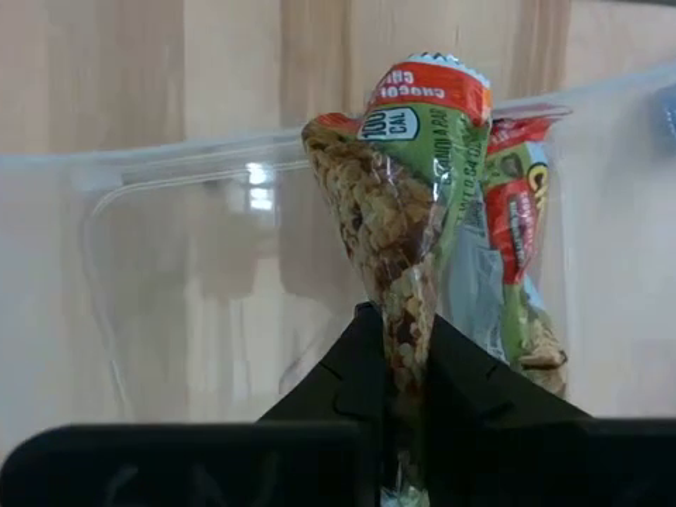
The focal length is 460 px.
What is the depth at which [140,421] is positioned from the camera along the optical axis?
0.582 feet

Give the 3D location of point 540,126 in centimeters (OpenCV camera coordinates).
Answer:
(6.4, -4.1, 14.2)

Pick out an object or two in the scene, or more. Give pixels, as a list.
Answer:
- clear tub [179,268]

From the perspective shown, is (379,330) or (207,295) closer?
(379,330)

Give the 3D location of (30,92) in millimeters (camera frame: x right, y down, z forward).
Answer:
(-101, -53, 155)

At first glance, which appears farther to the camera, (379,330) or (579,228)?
(579,228)

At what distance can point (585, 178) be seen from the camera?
16.5 centimetres

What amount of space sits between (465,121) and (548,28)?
0.093 meters

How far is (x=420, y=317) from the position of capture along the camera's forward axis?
0.259 ft

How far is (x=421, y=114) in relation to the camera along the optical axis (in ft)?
0.307

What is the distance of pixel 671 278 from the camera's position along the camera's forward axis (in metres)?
0.173

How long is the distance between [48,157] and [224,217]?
6.2 cm

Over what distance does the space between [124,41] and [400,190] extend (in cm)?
12.0

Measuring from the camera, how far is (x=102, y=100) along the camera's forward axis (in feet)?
0.512

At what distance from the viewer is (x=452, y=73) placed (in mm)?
98

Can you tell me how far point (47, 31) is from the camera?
0.152 meters

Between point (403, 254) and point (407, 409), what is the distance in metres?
0.027

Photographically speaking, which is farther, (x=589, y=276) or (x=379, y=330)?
(x=589, y=276)
